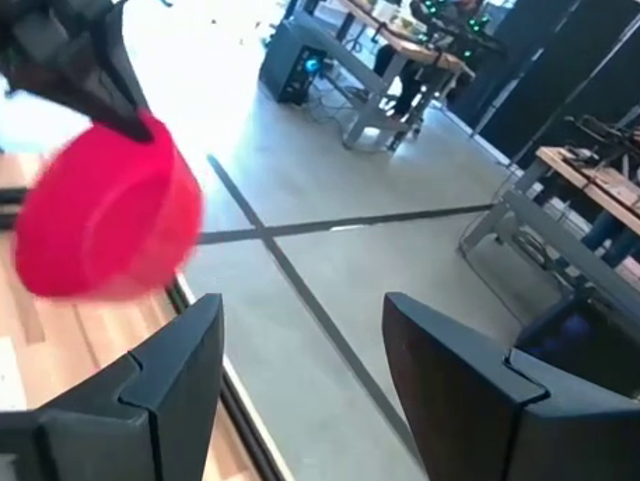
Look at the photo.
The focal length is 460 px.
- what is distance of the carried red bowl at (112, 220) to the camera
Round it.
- 0.3 m from the camera.
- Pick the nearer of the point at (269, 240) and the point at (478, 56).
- It looks like the point at (269, 240) is nearer.
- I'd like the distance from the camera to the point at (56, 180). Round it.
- 0.3 m.
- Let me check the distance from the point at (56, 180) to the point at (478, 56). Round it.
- About 4.7 m apart.
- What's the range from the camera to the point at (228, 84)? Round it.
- Around 3.5 m.
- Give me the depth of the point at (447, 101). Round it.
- Estimated at 5.3 m.
